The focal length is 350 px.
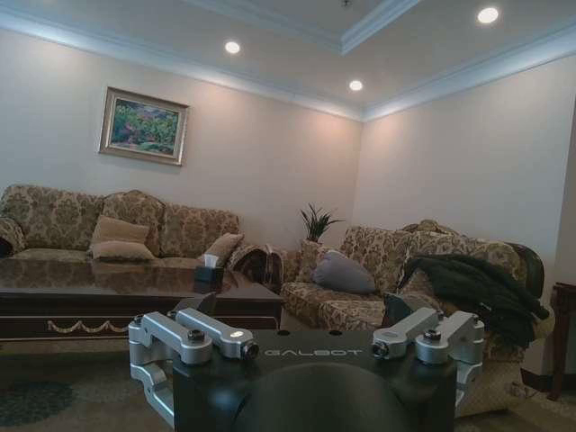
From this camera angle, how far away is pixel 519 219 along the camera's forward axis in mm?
2649

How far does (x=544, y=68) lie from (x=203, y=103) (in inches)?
124.02

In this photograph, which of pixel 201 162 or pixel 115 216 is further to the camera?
pixel 201 162

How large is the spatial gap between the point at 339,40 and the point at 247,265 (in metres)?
2.301

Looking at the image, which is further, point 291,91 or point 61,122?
point 291,91

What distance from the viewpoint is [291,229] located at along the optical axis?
4385 mm

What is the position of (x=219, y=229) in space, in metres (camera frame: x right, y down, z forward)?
(-0.674, 0.115, 3.677)

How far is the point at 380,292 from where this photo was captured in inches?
101.49

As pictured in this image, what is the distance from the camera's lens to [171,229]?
3496 mm

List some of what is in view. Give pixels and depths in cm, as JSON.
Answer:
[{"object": "table", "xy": [108, 288], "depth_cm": 168.3}]

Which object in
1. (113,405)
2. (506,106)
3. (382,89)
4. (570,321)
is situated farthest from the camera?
(382,89)

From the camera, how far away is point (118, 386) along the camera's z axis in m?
1.778

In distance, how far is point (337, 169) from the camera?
4.648 m

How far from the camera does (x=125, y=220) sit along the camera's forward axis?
3.346m

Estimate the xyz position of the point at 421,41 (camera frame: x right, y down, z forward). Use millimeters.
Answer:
(1190, -1523, 3016)

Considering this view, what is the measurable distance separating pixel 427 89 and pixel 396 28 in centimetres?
110.1

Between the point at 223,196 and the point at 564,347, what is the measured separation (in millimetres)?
3262

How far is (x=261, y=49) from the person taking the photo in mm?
3498
